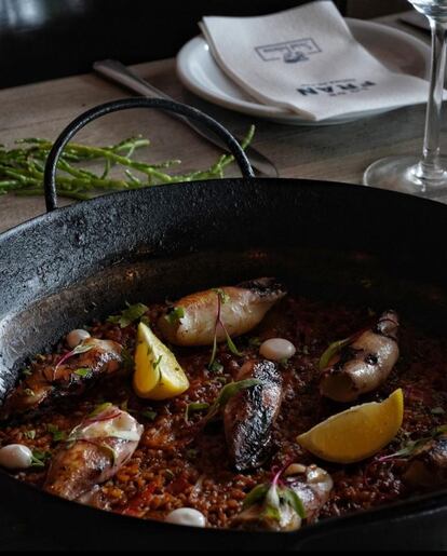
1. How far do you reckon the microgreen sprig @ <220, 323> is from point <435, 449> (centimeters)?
~14.5 centimeters
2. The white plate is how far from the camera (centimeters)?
~105.4 centimeters
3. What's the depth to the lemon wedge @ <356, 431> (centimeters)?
~69.5 centimeters
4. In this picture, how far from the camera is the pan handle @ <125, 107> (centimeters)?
~80.2 centimeters
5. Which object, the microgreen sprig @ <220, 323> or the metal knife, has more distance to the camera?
the metal knife
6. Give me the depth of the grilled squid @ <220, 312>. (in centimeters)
~77.5 centimeters
